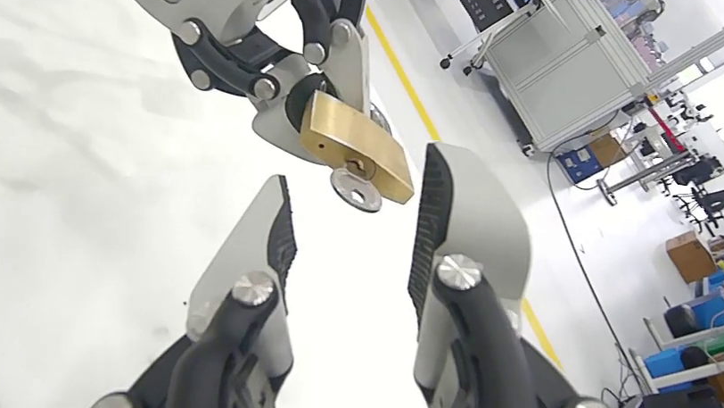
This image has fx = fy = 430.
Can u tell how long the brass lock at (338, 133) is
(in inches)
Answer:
Best guess, 1.9 in.
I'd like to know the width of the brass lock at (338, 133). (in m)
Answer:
My estimate is 0.021 m.
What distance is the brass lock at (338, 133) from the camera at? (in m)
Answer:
Close to 0.151 m.
